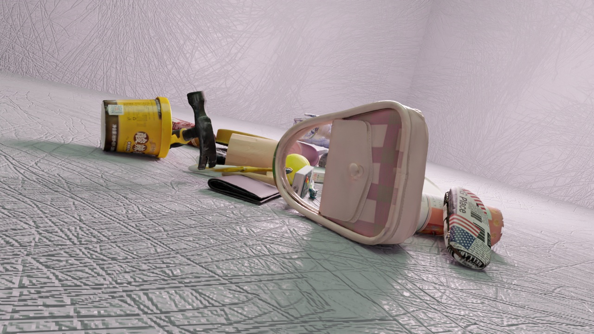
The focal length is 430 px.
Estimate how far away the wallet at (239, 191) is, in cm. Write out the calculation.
Edges: (210, 178), (275, 198)
Physical size ≈ 11.5 cm
Size in pixels = sqrt((275 - 210)^2 + (198 - 178)^2) = 68 px
Depth = focal length * physical size / size in pixels = 430 * 11.5 / 68 = 72.7 cm
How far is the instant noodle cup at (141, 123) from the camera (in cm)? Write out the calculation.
Edges: (101, 127), (172, 127)
Physical size ≈ 13.5 cm
Size in pixels = 172 - 101 = 71 px
Depth = focal length * physical size / size in pixels = 430 * 13.5 / 71 = 81.8 cm
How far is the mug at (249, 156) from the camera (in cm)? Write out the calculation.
Edges: (225, 156), (272, 165)
Physical size ≈ 9.4 cm
Size in pixels = sqrt((272 - 225)^2 + (165 - 156)^2) = 48 px
Depth = focal length * physical size / size in pixels = 430 * 9.4 / 48 = 84.2 cm
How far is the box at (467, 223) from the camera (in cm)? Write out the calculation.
Edges: (465, 189), (469, 267)
Physical size ≈ 11.6 cm
Size in pixels = sqrt((469 - 465)^2 + (267 - 189)^2) = 78 px
Depth = focal length * physical size / size in pixels = 430 * 11.6 / 78 = 63.9 cm
